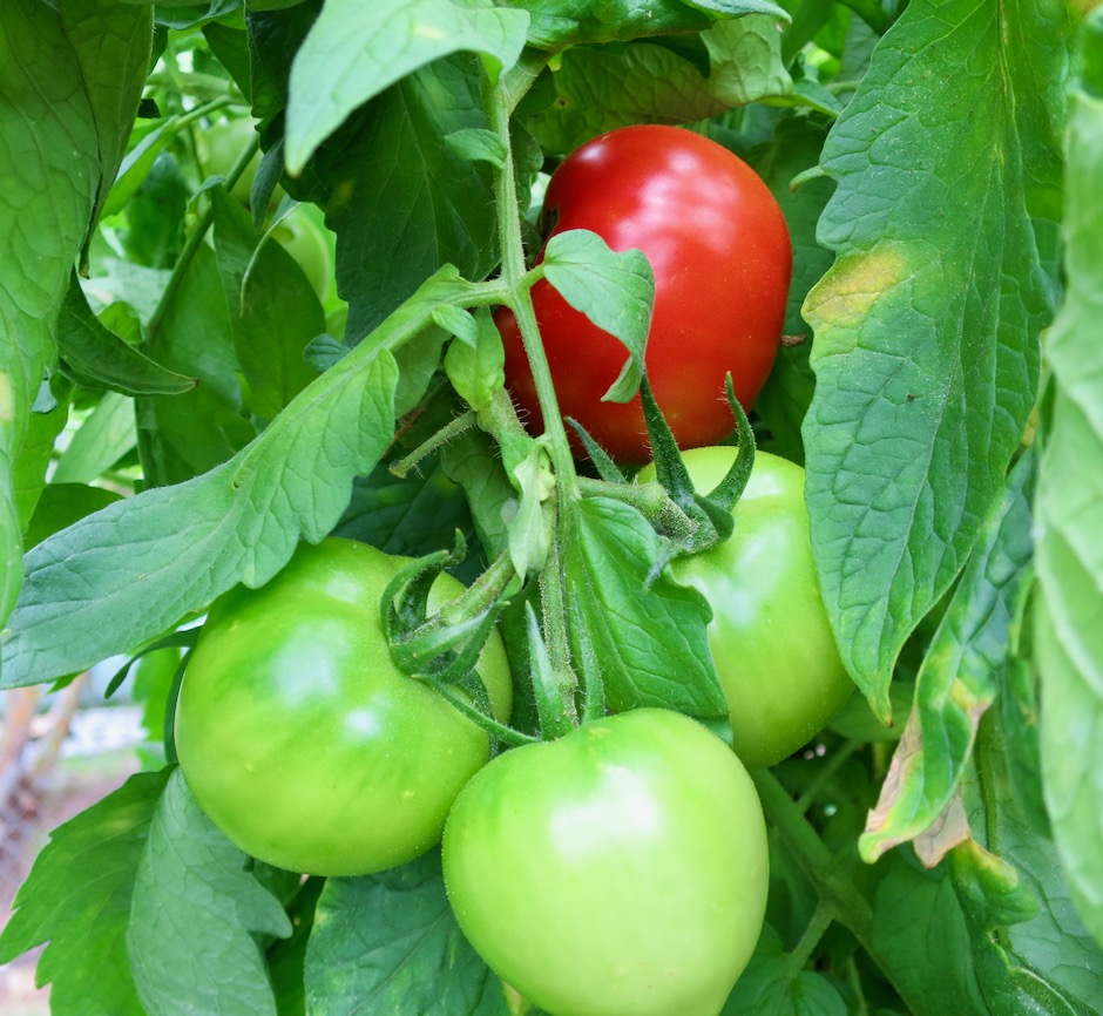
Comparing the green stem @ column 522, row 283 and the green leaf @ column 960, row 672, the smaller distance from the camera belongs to the green leaf.
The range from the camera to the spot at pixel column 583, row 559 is 33.7 cm.
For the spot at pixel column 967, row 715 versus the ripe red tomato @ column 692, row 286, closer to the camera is the spot at pixel column 967, row 715.
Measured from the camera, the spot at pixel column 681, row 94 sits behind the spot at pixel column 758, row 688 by 9.3 cm.
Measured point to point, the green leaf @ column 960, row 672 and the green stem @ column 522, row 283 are 12.0 cm apart.
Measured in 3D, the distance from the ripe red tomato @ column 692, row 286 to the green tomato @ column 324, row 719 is 13.3 cm.
